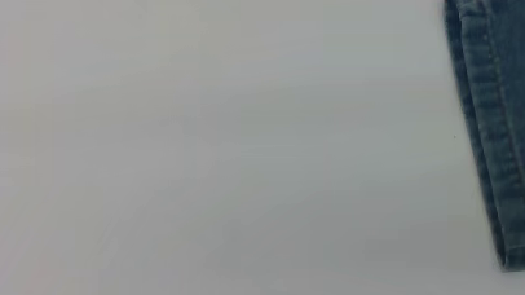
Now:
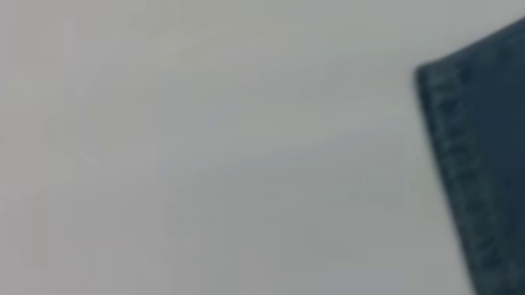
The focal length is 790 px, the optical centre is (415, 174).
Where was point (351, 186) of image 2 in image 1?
[365, 105]
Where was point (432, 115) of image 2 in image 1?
[459, 42]
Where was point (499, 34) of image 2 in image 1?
out of view
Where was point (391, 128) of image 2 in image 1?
[413, 52]
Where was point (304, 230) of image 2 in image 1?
[311, 144]
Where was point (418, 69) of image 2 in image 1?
out of view
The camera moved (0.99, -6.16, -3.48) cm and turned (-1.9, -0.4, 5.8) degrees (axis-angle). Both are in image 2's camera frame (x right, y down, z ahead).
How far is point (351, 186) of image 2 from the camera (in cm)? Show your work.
Same point in image 1: (365, 105)
Lens distortion: small
Without the rotation = (365, 105) rotated by (1.9, 0.4, -5.8) degrees = (362, 84)
Shift in y = 84 - 186 = -102 px
Pixels from centre = 84 - 174 = -90 px
Depth = (focal length × move down - pixels from centre × move ahead) / shift = (790 × (-6.16) - (-90) × (-3.48)) / (-102) = (-4866.4 - 313.2) / (-102) = -5179.6 / (-102) = 50.8 cm
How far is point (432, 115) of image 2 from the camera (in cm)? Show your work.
Same point in image 1: (459, 42)
Lens distortion: small
Without the rotation = (459, 42) rotated by (1.9, 0.4, -5.8) degrees = (450, 11)
Shift in y = 11 - 115 = -104 px
Pixels from centre = 11 - 174 = -163 px
Depth = (focal length × move down - pixels from centre × move ahead) / shift = (790 × (-6.16) - (-163) × (-3.48)) / (-104) = (-4866.4 - 567.24) / (-104) = -5433.64 / (-104) = 52.2 cm
